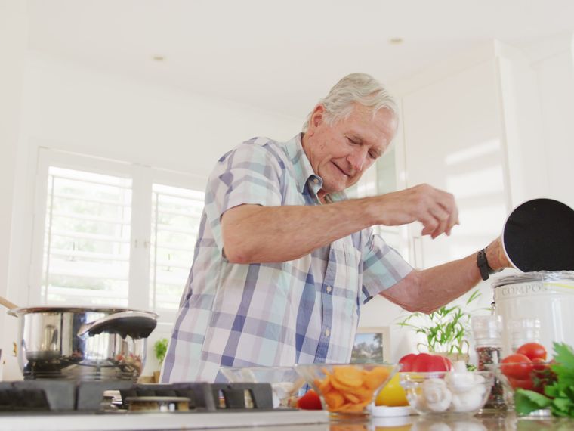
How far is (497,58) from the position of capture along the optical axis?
3.99m

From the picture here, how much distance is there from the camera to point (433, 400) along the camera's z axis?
90 centimetres

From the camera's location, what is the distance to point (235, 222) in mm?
1310

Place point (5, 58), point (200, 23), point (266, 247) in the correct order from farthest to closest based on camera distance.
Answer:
point (200, 23), point (5, 58), point (266, 247)

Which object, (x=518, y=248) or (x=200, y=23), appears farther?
(x=200, y=23)

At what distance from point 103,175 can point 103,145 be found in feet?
0.58

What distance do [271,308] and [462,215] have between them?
287cm

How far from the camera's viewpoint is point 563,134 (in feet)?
13.0

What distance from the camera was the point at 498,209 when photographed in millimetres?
3886

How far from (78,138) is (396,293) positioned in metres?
2.70

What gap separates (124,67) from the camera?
4.16 m

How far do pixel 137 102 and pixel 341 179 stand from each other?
2.88 metres

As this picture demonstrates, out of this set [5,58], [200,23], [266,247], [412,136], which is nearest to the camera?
[266,247]

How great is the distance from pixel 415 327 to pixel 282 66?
5.68 feet

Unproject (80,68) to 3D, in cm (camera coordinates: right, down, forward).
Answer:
(-122, -87, 410)

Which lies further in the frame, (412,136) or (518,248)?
(412,136)

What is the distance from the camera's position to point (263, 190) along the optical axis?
1363 mm

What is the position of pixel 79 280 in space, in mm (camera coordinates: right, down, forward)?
(-1137, 354, 3817)

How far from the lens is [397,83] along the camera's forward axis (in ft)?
14.9

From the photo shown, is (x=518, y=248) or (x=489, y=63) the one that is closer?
(x=518, y=248)

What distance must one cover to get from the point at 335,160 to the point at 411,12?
2276 millimetres

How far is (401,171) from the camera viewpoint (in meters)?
4.54

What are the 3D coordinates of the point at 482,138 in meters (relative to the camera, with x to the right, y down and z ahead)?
(1.10, -0.43, 4.00)
